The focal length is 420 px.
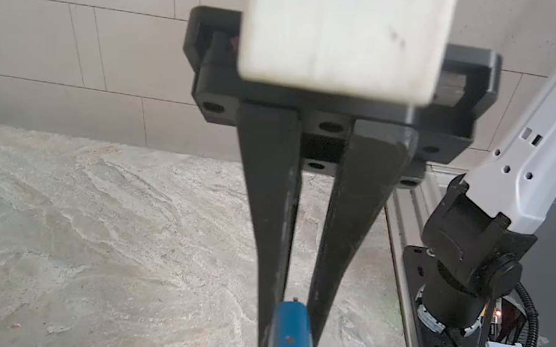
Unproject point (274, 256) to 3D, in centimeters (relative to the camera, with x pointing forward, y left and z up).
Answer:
(13.7, 0.1, -2.7)

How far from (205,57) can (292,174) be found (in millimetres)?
45

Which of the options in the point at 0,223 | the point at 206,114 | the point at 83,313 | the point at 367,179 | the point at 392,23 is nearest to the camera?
the point at 392,23

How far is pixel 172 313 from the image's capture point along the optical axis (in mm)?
436

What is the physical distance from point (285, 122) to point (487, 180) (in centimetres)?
30.8

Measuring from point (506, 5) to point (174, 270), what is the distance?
1.823 feet

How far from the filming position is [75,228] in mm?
523

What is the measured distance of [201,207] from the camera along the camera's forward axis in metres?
0.582

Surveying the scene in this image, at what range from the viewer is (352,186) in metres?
0.132

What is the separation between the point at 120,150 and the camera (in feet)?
2.198

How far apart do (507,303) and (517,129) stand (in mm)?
230

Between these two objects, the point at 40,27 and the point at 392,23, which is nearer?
the point at 392,23

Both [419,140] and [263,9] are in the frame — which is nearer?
[263,9]

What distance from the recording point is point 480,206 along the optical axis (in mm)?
379

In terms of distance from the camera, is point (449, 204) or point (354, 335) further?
point (354, 335)

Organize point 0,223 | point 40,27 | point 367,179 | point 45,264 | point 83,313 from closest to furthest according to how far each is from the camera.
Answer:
point 367,179, point 83,313, point 45,264, point 0,223, point 40,27

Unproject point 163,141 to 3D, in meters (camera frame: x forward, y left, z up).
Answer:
(0.762, 0.205, 0.048)

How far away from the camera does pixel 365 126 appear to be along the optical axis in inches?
5.11

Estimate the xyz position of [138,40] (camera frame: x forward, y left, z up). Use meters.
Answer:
(0.678, 0.217, 0.187)

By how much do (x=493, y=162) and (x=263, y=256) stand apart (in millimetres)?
310

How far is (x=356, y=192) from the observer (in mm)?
132

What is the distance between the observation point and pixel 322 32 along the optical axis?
6.5 centimetres
